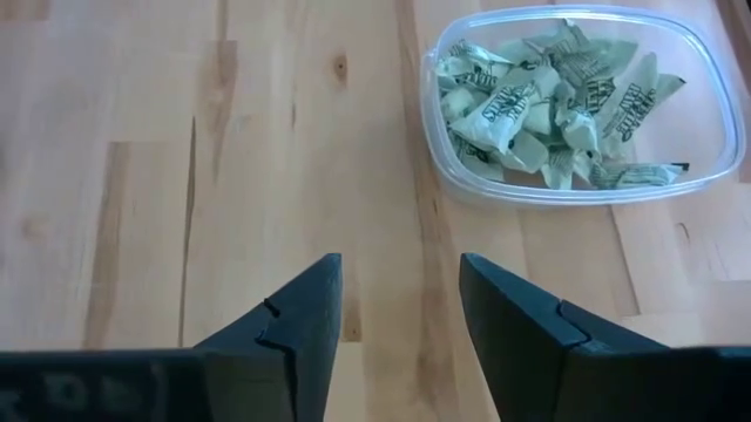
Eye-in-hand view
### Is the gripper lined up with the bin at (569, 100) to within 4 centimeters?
No.

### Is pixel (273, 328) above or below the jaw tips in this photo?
Below.

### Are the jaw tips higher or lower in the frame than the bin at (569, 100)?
Lower.

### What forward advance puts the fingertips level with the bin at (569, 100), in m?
Around 0.098 meters.

